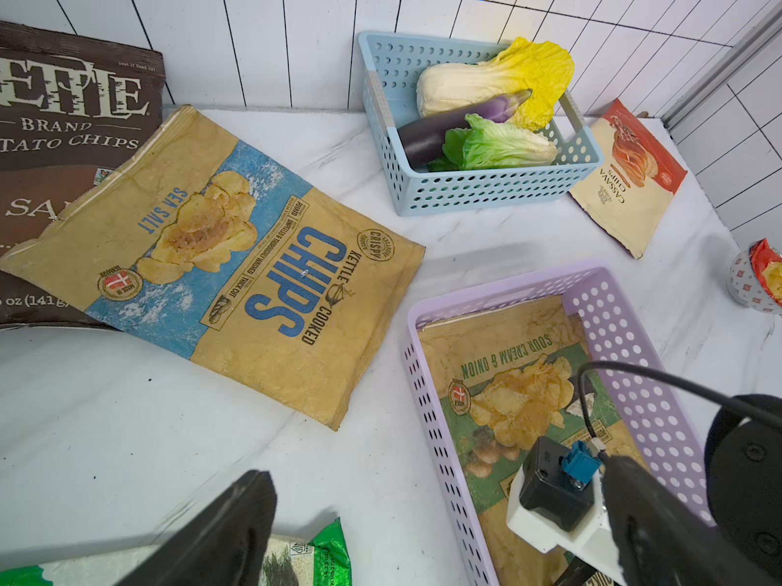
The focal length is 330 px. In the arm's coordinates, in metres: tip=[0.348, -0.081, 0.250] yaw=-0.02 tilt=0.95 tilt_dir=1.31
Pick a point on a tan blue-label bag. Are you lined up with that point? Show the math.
Tan blue-label bag: pixel (238, 254)
Spot straight below the gripper: (341, 466)
Error right in the image ≈ -0.116 m
Error up in the image ≈ 0.175 m
Image right, in the arm's axes = (cos(yaw), sin(yaw)) = (cos(-0.02), sin(-0.02)) = (1.000, -0.020)
Image up, in the arm's axes = (-sin(yaw), cos(yaw)) = (0.020, 1.000)
Move = error right · image right + error up · image up = -0.116 · (1.000, -0.020) + 0.175 · (0.020, 1.000) = (-0.113, 0.177) m
Goal = tip + move = (0.348, -0.081) + (-0.113, 0.177) = (0.235, 0.096) m
Distance to move = √((-0.113)² + 0.177²) = 0.210 m
Lined up (within 0.02 m)? 0.210 ≥ 0.02, so no
